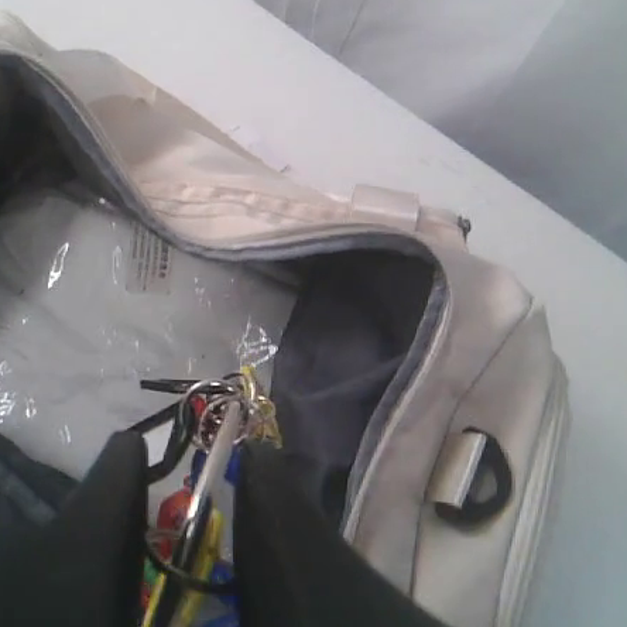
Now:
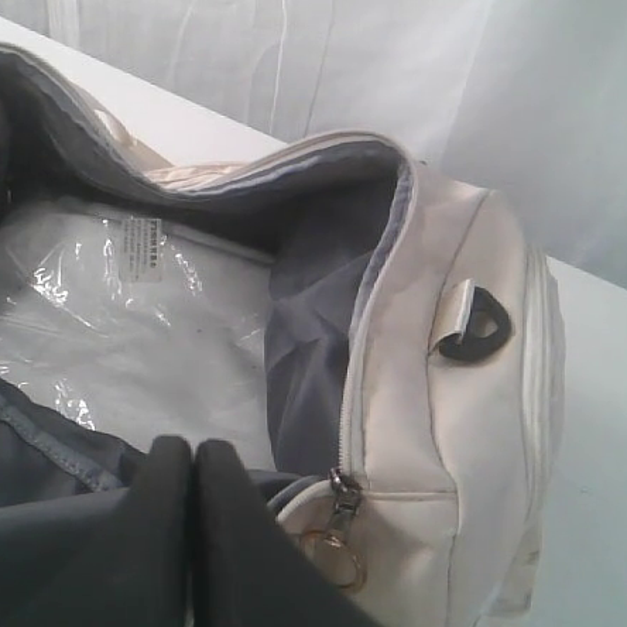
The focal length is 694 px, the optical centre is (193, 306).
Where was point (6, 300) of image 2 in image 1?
[6, 305]
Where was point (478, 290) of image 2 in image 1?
[487, 445]
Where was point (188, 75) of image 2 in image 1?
out of view
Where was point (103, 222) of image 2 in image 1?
[111, 223]
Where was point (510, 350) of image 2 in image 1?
[503, 523]
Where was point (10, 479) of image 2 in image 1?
[10, 558]
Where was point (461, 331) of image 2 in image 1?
[459, 504]
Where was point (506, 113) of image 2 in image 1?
[582, 58]
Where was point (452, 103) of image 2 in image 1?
[525, 31]
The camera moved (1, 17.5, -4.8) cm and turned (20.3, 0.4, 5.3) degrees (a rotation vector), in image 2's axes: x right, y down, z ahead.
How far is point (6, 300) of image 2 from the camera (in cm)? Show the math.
Same point in image 1: (6, 305)
Lens distortion: small
Without the rotation = (6, 305) rotated by (-20.3, -0.4, -5.3) degrees = (0, 581)
Disparity in y = 581 - 300 = 281 px
Pixels from centre = 581 - 306 = 275 px
Depth = (focal length * move down - pixels from centre * move ahead) / disparity = (694 * 17.5 - 275 * (-4.8)) / 281 = (12145 - (-1320)) / 281 = 13465 / 281 = 47.9 cm
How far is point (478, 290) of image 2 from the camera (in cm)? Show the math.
Same point in image 1: (487, 445)
Lens distortion: small
Without the rotation = (487, 445) rotated by (-20.3, -0.4, -5.3) degrees = (548, 698)
Disparity in y = 698 - 290 = 408 px
Pixels from centre = 698 - 306 = 392 px
Depth = (focal length * move down - pixels from centre * move ahead) / disparity = (694 * 17.5 - 392 * (-4.8)) / 408 = (12145 - (-1881.6)) / 408 = 14026.6 / 408 = 34.4 cm
